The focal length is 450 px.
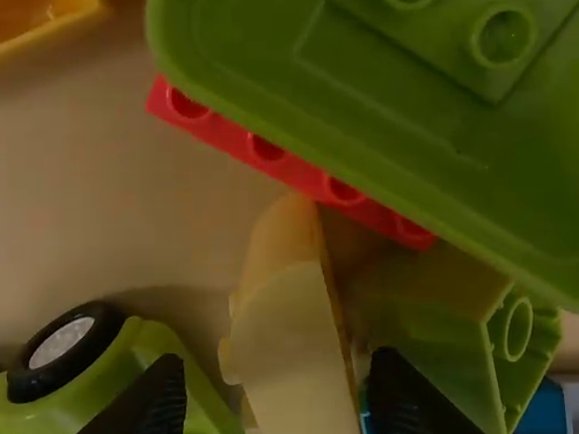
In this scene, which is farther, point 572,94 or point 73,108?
point 73,108

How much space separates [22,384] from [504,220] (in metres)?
0.10

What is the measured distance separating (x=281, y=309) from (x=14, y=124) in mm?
73

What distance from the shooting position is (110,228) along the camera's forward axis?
10.9 cm

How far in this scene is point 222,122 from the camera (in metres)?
0.08

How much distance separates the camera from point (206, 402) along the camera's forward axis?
10.8 cm

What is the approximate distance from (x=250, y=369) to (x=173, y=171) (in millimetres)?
47

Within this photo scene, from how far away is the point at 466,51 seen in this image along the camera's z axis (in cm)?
6.7

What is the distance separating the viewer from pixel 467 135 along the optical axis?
0.07 meters

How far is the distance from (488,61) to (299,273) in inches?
1.71

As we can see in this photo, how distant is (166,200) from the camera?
0.11 m

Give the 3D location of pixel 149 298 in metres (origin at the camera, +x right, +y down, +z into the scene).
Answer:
(-0.037, 0.021, 0.117)

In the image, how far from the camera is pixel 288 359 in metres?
0.08

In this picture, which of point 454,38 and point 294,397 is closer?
point 454,38

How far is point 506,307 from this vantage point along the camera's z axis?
0.09m

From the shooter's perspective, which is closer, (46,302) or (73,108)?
(73,108)

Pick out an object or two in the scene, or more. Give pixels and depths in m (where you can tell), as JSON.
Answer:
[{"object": "long red block", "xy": [272, 162], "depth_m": 0.082}, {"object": "yellow block", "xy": [295, 383], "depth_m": 0.085}, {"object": "light green block", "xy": [440, 336], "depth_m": 0.085}, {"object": "green car", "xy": [156, 353]}]

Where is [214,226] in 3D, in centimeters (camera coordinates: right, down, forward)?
(-1.8, 0.2, 10.9)
